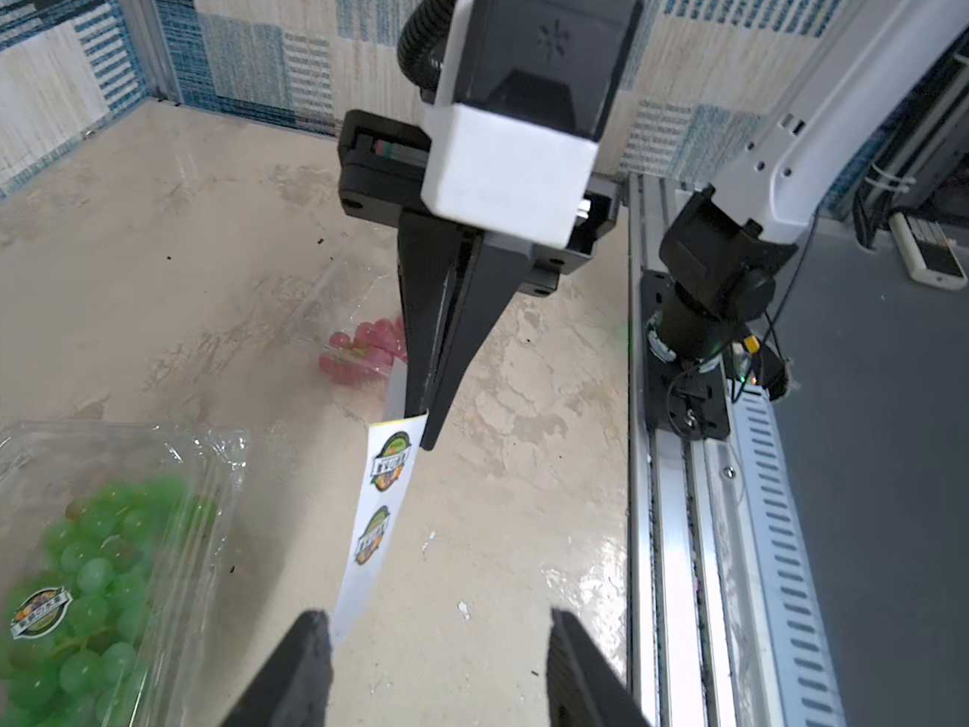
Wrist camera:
Operator: Is the green-grape box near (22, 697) still farther away than 20 cm along the line the tool tip is pointing?
a: No b: Yes
Robot: a
Operator: Estimate the left/right move needed to align the gripper with the round fruit label near (42, 611).
a: right by 21 cm b: left by 21 cm
Robot: b
Operator: What left-right shift would put the TCP in line with the green-grape box?
a: right by 21 cm b: left by 21 cm
Robot: b
Operator: wrist camera vertical offset from the gripper's centerline to the green-grape box
a: down by 17 cm b: up by 17 cm
Robot: a
